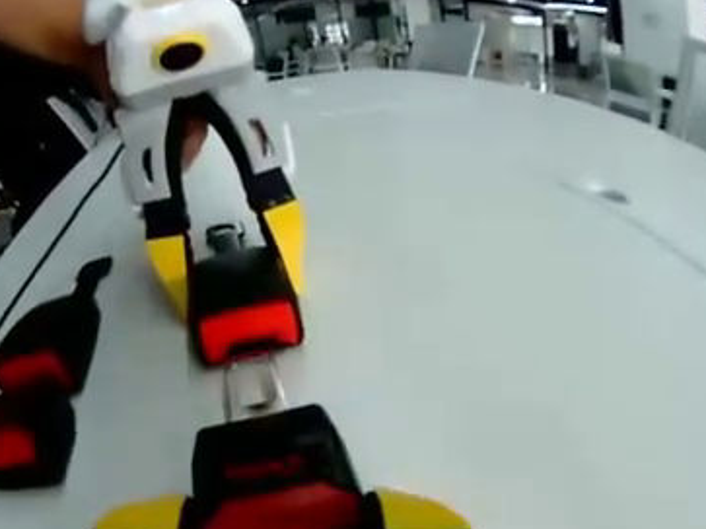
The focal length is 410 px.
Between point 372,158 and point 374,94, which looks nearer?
point 372,158

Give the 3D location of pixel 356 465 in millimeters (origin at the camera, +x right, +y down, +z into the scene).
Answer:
(4, 71, 133)

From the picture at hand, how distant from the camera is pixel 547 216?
11.99 inches

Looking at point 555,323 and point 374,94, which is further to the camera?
point 374,94

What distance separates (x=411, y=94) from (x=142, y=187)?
81.5 cm

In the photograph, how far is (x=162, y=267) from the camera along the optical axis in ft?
0.648

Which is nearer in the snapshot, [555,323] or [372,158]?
[555,323]

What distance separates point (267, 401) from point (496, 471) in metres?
0.094

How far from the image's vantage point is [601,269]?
237 mm

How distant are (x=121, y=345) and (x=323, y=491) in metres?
0.156

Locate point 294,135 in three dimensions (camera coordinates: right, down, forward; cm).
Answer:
(-8.0, -19.4, 58.7)

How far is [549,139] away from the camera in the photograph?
53.0 centimetres

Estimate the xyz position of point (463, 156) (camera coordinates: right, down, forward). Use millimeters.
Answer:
(129, -123, 446)

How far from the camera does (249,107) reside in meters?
0.218

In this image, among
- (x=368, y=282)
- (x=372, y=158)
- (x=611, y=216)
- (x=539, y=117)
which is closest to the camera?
(x=368, y=282)

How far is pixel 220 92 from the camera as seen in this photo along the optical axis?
212 mm

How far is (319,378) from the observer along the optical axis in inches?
6.76

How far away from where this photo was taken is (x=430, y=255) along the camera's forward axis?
0.258m

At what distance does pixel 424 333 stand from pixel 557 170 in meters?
0.321

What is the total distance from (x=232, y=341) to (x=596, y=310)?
196 millimetres

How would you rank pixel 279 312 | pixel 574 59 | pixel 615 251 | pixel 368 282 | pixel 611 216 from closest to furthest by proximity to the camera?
1. pixel 279 312
2. pixel 368 282
3. pixel 615 251
4. pixel 611 216
5. pixel 574 59

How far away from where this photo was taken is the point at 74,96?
3.301ft

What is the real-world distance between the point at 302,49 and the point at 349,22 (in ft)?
3.740
